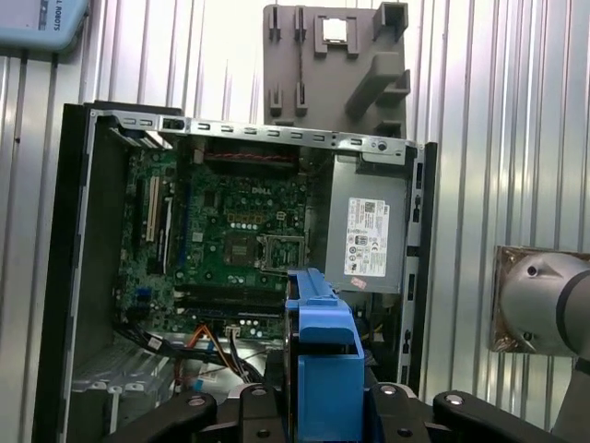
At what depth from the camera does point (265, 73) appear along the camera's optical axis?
52.2cm

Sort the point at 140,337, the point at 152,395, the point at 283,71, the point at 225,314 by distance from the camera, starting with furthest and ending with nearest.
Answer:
the point at 283,71 → the point at 225,314 → the point at 140,337 → the point at 152,395

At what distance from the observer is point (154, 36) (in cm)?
51.8

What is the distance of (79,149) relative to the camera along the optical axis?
337 millimetres

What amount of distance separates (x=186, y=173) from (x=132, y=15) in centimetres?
25.0

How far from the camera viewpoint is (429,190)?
36.6 centimetres

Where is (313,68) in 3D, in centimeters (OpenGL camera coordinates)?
(3.0, 22.9, -52.6)

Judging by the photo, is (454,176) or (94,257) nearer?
(94,257)

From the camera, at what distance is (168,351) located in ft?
1.400

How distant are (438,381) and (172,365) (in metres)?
0.378

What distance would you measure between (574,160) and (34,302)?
2.701 ft

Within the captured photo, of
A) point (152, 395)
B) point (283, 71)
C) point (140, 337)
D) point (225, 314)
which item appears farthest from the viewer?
point (283, 71)

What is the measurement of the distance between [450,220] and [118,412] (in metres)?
0.488

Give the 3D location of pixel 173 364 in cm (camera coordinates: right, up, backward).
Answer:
(-14.4, -16.5, -43.9)

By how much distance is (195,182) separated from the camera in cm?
50.0

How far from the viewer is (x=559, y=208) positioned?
559 millimetres

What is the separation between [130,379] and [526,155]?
619 mm

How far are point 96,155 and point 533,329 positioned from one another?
0.580m

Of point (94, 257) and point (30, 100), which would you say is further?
point (30, 100)

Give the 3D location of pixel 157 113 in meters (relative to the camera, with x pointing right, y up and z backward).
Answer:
(-0.138, 0.114, -0.367)

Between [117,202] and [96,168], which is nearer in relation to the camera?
[96,168]

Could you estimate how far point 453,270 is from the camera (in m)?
0.544

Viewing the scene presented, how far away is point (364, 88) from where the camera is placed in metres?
0.439
